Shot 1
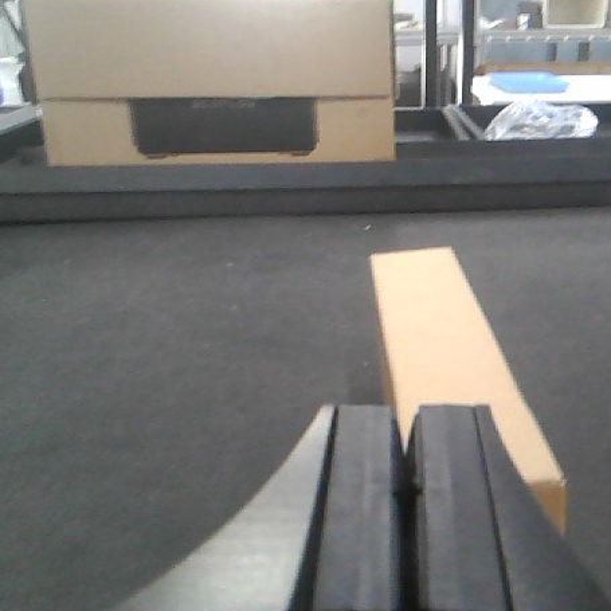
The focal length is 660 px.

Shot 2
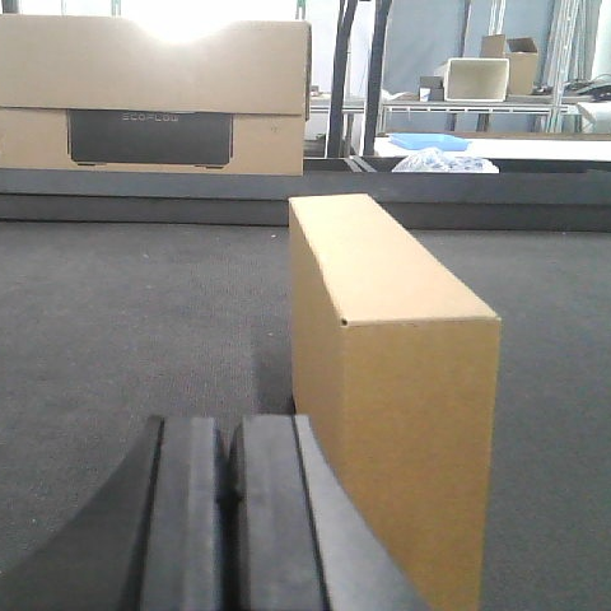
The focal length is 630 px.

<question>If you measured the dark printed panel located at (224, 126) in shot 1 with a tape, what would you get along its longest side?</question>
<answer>0.242 m</answer>
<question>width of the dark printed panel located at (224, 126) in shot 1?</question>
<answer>0.072 m</answer>
